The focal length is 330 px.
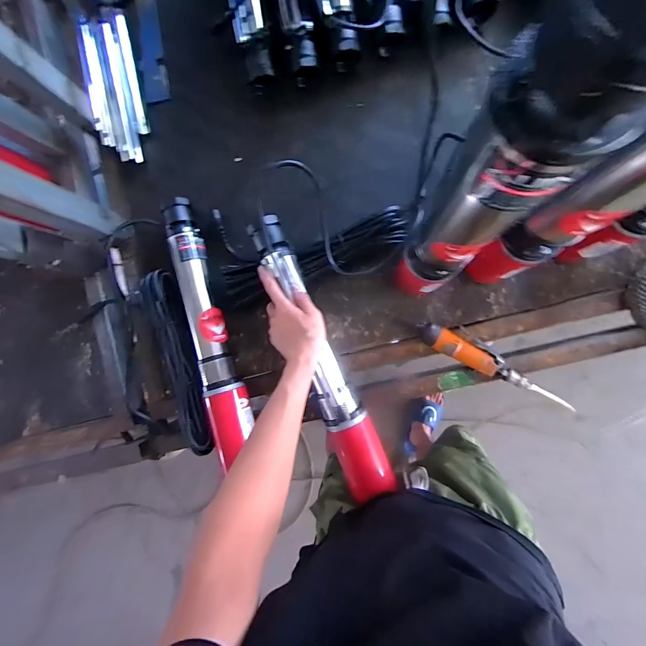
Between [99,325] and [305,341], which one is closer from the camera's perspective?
[305,341]

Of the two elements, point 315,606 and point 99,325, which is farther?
point 99,325

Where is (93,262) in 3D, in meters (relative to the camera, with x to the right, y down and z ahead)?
(-0.475, -0.125, 0.688)

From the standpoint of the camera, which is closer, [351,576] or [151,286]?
[351,576]

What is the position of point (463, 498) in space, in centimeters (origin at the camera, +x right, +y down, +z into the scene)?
(21.7, 27.1, 51.3)

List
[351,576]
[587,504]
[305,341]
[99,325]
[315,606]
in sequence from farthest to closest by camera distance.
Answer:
[587,504] > [99,325] > [305,341] > [351,576] > [315,606]

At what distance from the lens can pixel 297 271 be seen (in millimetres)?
560

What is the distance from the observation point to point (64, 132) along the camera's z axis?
696mm

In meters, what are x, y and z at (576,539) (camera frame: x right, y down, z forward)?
(1.051, 0.897, 1.376)

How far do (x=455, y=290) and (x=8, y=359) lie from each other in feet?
3.076

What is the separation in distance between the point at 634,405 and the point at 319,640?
1430mm

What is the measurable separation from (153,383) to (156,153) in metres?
0.462

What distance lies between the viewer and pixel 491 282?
1.890 ft

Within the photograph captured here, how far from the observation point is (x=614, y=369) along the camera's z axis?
118.6 centimetres

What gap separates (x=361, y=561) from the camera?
36.7 cm

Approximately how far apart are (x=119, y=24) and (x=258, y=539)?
0.964 meters

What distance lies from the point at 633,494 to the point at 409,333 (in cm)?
132.6

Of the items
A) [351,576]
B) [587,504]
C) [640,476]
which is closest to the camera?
[351,576]

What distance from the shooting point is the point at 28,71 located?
53.5cm

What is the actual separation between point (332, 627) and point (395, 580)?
0.264 feet

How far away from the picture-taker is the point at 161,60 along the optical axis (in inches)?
27.67

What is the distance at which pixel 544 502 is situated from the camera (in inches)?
56.90

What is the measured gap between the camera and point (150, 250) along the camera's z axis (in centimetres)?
69.0
